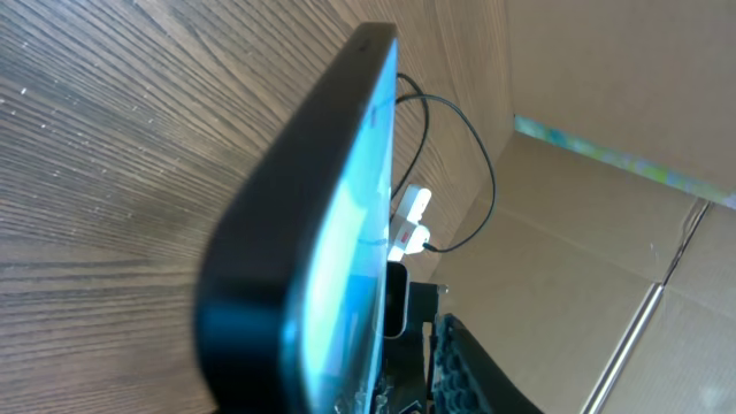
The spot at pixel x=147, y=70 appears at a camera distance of 0.23 meters.
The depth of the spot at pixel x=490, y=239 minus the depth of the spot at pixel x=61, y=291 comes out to 0.71 meters.
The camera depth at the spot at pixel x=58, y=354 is 0.27 meters.
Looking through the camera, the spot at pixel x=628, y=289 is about 0.83 meters away.
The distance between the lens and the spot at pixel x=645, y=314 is 0.80 meters.
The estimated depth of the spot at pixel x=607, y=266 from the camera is 0.85 meters.
